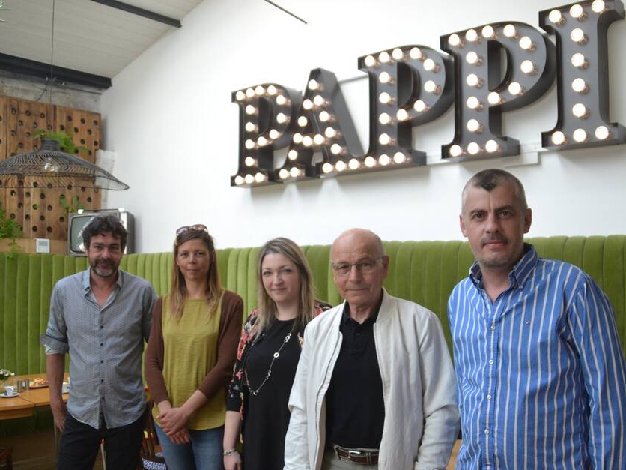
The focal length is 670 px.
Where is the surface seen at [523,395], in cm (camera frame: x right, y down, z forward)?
(56, 43, 178)

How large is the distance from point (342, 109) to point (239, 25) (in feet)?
6.36

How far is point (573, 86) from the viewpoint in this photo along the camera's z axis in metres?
4.30

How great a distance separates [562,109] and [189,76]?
181 inches

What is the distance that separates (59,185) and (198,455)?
5.44 meters

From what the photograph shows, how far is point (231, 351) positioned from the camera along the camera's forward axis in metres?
3.18

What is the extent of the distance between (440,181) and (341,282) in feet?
9.74

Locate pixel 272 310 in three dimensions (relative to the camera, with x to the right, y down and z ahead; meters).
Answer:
(-0.18, 0.33, 2.94)

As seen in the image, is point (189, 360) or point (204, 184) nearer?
point (189, 360)

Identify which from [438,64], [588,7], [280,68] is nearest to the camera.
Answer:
[588,7]

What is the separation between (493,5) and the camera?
4921 mm

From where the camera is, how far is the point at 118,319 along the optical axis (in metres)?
3.53

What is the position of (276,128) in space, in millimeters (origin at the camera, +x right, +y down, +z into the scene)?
(-341, -999, 6304)

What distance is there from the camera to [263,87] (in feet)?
21.0

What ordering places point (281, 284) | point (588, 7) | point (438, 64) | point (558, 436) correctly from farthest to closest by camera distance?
point (438, 64)
point (588, 7)
point (281, 284)
point (558, 436)

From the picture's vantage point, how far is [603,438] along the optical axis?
5.57 ft

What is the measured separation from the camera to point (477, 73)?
484cm

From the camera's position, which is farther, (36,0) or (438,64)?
(36,0)

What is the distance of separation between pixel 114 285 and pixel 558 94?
9.95 feet

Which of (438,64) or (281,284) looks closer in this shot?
(281,284)

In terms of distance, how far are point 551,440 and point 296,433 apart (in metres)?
1.01

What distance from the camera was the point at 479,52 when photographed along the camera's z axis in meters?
4.81

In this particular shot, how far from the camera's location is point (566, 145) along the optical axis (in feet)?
14.2
